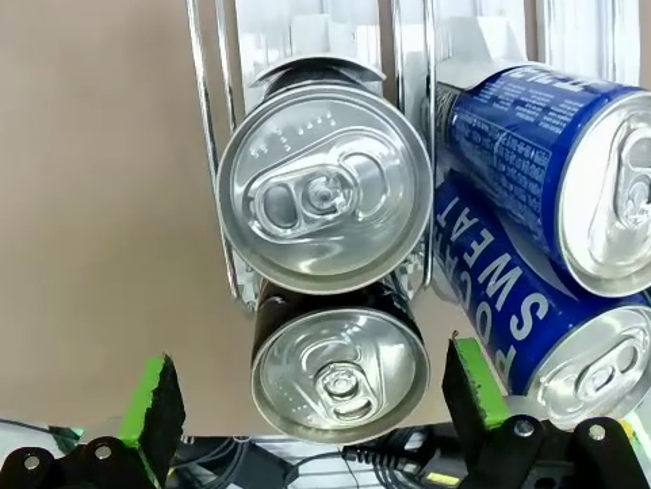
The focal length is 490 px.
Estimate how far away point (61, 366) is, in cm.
29.6
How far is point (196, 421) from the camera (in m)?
0.308
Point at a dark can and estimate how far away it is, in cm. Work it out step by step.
Pixel: (339, 360)
Endpoints: (252, 365), (426, 357)
Apparent size = √((426 - 252)² + (365 - 357)²) = 174 px
Real size ≈ 5.0 cm
Distance = focal length · real size / apparent size = 490 · 5.0 / 174 = 14.1 cm
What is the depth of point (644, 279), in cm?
10.1
